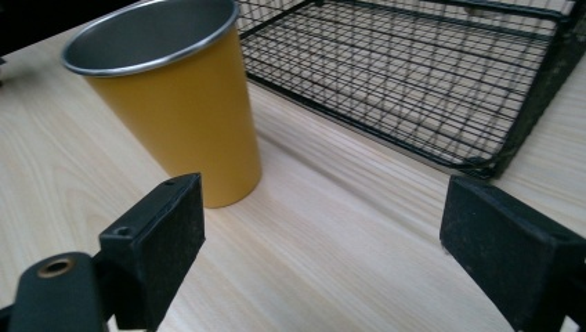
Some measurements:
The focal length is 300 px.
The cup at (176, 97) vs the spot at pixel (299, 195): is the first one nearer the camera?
yes
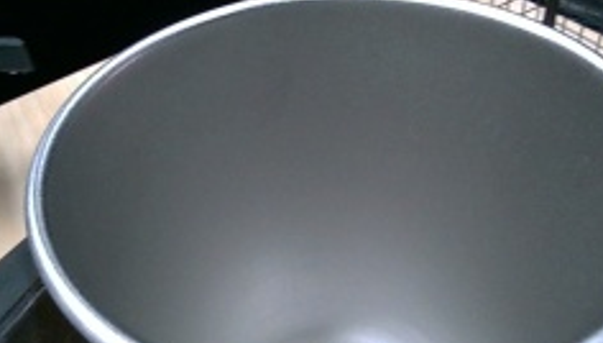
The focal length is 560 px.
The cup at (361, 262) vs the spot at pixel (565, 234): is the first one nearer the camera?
no
